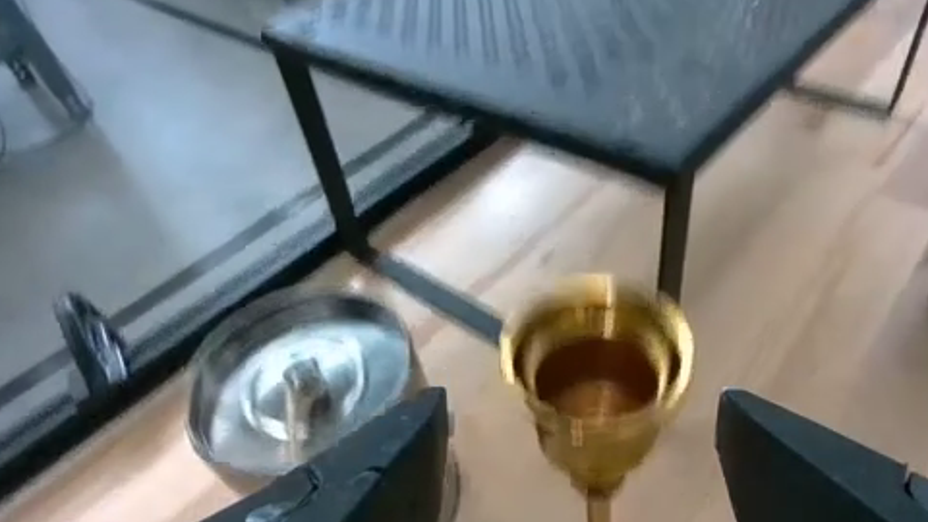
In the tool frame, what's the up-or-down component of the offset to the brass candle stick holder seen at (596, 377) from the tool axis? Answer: 0.010 meters up
